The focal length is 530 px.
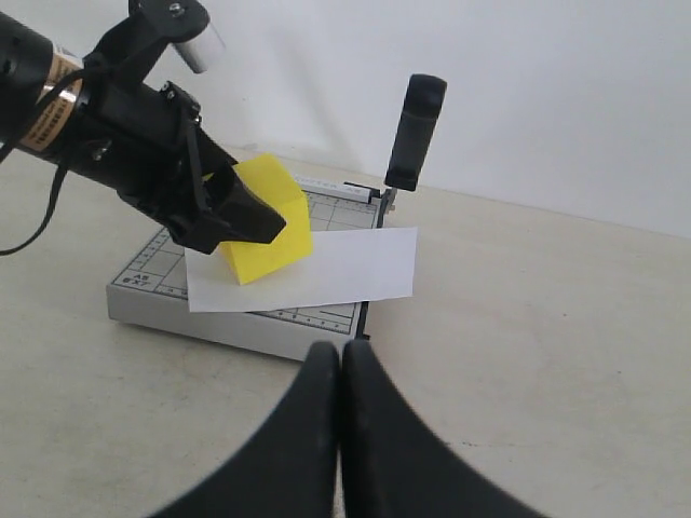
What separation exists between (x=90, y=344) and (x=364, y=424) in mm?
346

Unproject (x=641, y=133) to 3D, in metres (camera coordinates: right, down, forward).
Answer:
(0.333, -0.115, 0.600)

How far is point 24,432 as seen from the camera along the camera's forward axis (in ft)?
1.016

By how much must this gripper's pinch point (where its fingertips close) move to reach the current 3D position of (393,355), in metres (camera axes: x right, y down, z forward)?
(0.039, 0.059, 0.286)

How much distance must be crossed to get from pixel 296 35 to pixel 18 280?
38.8cm

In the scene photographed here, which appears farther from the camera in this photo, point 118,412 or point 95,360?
point 95,360

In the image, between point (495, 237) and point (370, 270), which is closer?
point (370, 270)

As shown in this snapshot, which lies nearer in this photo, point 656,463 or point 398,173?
point 398,173

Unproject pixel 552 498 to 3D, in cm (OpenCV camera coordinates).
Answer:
(12.5, 15.7, 32.1)

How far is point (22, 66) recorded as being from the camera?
244mm

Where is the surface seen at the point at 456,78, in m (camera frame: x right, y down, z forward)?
(0.128, -0.180, 0.608)

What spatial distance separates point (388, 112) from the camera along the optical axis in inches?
25.41

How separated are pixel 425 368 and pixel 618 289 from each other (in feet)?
0.829

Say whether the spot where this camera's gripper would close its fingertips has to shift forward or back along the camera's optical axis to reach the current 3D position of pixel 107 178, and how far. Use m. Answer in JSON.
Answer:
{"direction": "forward", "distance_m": 0.176}

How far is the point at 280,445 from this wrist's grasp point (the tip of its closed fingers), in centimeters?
4.5

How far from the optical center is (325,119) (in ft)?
2.187

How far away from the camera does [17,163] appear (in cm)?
58.7

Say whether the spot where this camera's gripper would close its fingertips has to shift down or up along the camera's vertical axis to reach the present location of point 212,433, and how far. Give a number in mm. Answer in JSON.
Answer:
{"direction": "down", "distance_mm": 88}

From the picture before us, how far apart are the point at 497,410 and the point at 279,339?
0.160 meters

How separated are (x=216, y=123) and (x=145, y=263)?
1.128 ft

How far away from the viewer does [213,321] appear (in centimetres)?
37.2

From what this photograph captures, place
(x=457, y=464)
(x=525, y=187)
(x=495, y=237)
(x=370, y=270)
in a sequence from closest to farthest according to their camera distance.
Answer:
1. (x=457, y=464)
2. (x=370, y=270)
3. (x=495, y=237)
4. (x=525, y=187)

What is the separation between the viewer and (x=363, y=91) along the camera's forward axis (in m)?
0.638

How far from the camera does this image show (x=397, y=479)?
2.64 inches

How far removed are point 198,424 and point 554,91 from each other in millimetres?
502

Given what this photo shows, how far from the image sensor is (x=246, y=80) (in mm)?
660

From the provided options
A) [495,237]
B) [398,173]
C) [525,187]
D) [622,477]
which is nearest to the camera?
[398,173]
